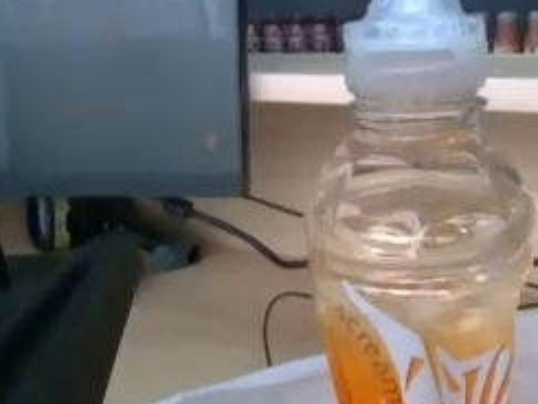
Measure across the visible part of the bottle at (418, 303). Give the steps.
True span ≈ 5.7 cm
Edges: (317, 303), (517, 303)
Apparent span = 517 - 317 = 200 px
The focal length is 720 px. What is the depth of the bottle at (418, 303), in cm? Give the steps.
Distance = focal length * true span / apparent span = 720 * 5.7 / 200 = 20.5 cm
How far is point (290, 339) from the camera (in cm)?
50.6
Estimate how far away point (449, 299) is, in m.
0.193
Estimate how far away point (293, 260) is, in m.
0.619
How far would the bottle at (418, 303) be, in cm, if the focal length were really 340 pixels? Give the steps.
Distance = focal length * true span / apparent span = 340 * 5.7 / 200 = 9.7 cm
